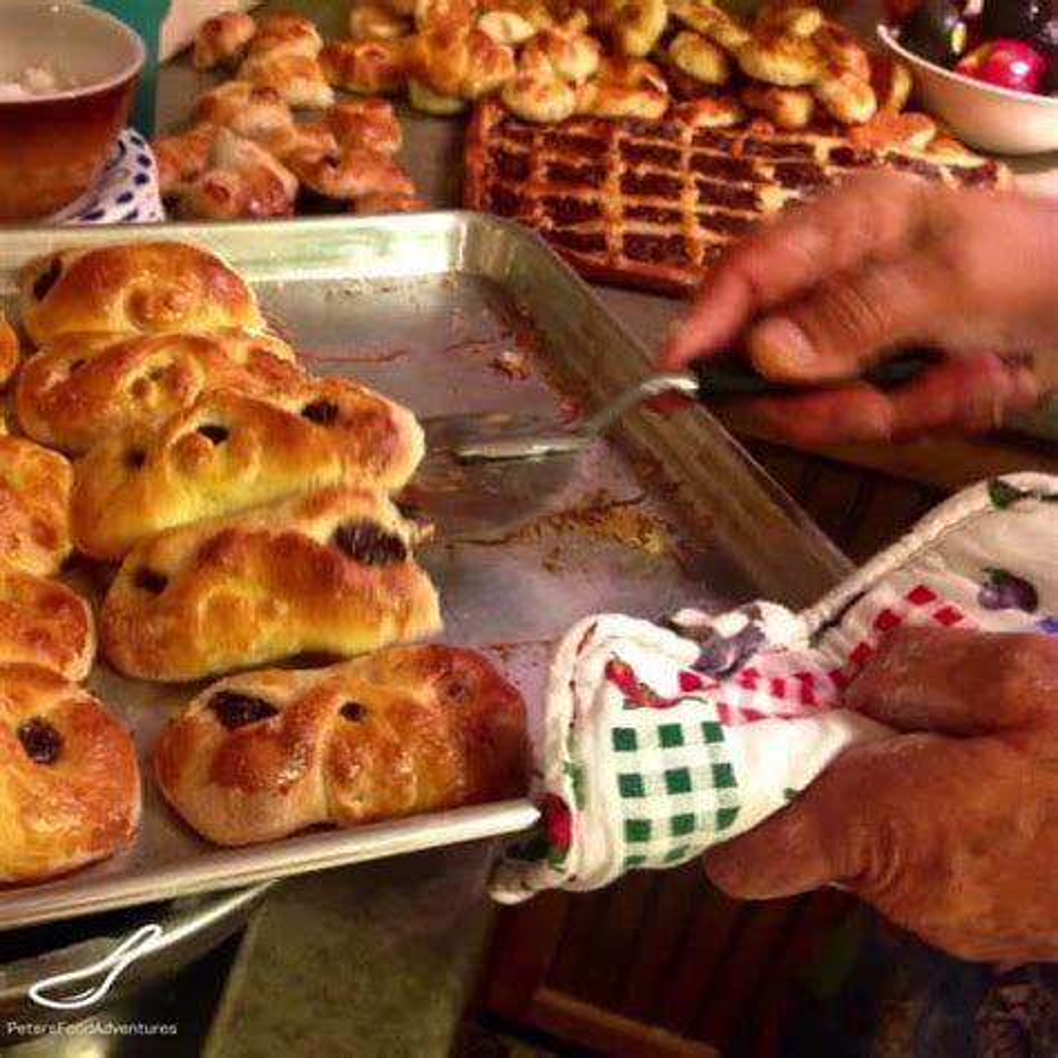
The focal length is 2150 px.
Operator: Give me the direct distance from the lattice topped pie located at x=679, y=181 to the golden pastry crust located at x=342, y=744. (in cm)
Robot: Just about 59.8 cm.
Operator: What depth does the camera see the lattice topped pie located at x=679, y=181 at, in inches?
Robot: Estimated at 50.3 in.
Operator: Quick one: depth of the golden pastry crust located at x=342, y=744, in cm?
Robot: It's roughly 77.7 cm from the lens.
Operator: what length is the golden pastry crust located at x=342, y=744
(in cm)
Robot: It's 13.5 cm long.
